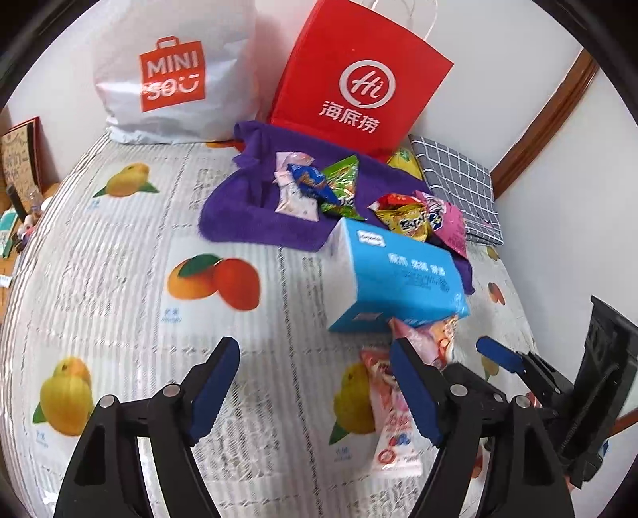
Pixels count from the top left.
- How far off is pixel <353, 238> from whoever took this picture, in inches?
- The camera is separated from pixel <353, 238> by 8.1 inches.
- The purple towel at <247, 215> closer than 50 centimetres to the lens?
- Yes.
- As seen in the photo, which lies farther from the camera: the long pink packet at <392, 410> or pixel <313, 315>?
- Of the long pink packet at <392, 410> and pixel <313, 315>, the more remote from the camera is pixel <313, 315>.
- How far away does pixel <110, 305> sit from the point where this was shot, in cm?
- The z-distance from the camera to pixel <110, 305> is 14.5 centimetres.
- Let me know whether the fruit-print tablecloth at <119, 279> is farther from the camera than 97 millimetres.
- Yes.
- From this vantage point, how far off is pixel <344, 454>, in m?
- The depth of pixel <344, 454> is 0.154 metres.
